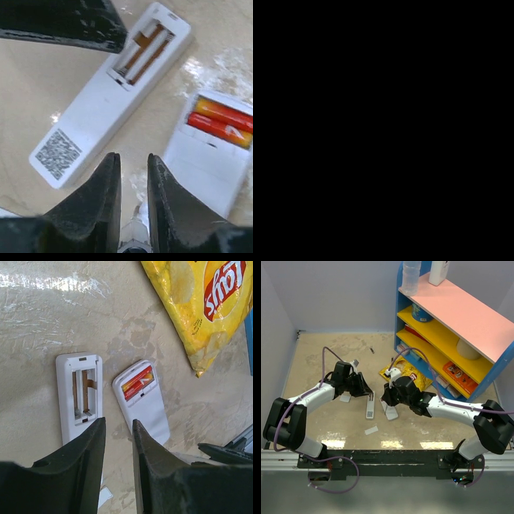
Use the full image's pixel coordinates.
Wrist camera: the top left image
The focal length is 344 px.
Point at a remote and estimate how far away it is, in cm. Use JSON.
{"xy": [211, 168], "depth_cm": 22.0}
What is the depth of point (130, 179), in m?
0.251
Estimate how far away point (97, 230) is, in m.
0.071
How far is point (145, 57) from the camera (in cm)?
23.8
